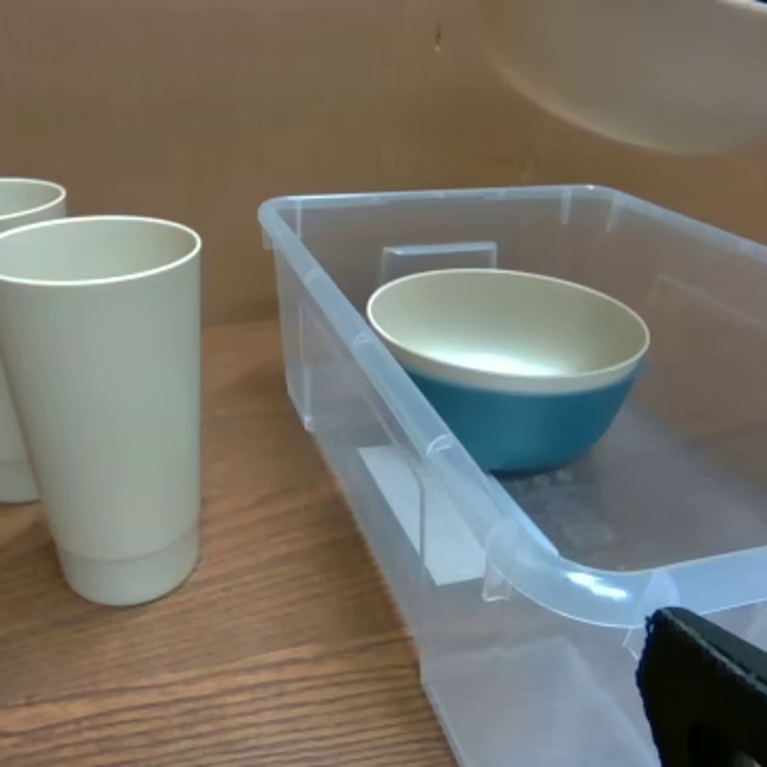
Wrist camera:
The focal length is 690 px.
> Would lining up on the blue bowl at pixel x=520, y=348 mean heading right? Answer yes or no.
Yes
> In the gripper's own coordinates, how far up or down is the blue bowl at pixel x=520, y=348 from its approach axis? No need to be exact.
Down: 12 centimeters
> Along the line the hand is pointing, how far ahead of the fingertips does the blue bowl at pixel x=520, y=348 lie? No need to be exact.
37 centimeters
